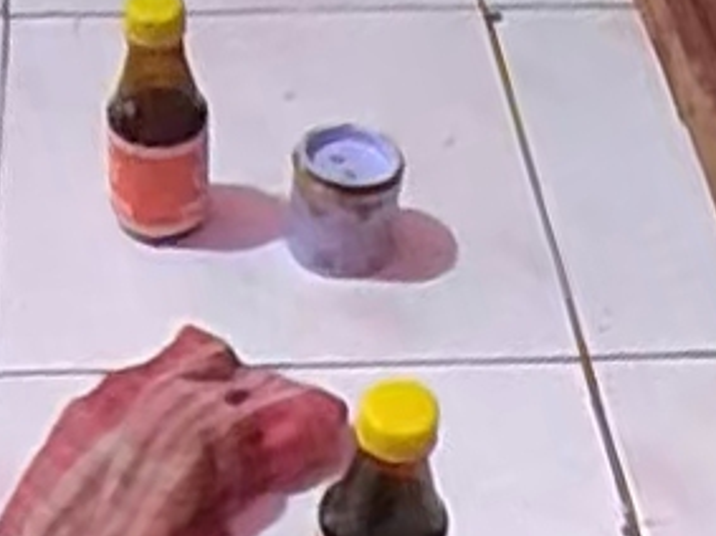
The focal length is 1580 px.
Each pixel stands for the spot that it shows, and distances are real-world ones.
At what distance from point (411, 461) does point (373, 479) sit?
0.056ft

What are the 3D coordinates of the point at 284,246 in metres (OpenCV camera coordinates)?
(-0.040, -0.012, 0.855)

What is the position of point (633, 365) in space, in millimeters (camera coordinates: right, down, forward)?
(140, 50, 819)

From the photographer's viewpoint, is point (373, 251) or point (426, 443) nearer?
point (426, 443)

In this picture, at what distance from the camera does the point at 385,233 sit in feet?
2.799

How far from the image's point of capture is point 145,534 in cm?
67.2

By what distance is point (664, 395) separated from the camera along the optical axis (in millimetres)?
804

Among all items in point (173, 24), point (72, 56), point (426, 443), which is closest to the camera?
point (426, 443)

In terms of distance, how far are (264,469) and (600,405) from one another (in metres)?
0.176

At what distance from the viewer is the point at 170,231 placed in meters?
0.851

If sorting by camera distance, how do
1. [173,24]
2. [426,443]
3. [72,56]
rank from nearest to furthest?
1. [426,443]
2. [173,24]
3. [72,56]

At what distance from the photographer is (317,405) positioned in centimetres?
73.3

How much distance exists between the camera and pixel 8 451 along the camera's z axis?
2.512ft

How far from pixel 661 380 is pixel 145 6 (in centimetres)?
32.3

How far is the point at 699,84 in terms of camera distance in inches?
39.24

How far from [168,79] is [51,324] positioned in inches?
10.35

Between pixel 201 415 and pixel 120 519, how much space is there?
59mm

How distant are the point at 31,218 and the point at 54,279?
4.3 cm

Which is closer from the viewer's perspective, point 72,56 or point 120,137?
point 120,137

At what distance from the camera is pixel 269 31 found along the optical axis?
1045 mm

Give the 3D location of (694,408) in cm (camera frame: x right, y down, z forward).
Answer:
(16.6, 7.0, 79.7)

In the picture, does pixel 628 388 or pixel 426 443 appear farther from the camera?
pixel 628 388

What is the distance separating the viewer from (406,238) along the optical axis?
2.811ft
